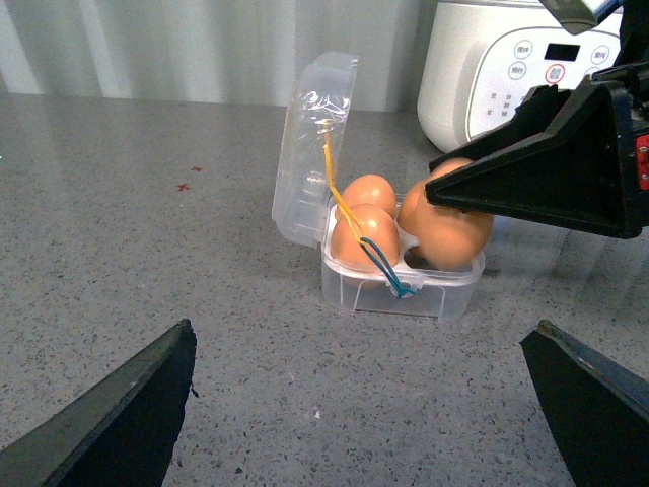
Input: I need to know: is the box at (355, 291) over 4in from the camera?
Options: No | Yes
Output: Yes
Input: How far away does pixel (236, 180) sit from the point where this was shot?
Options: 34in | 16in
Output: 16in
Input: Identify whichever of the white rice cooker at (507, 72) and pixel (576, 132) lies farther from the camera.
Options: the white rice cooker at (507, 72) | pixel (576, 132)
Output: the white rice cooker at (507, 72)
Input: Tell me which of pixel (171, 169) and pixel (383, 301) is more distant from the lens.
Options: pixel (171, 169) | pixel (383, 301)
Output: pixel (171, 169)
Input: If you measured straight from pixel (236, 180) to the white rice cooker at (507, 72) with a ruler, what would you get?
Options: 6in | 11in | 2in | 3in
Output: 11in
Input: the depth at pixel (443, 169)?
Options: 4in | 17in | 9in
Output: 9in
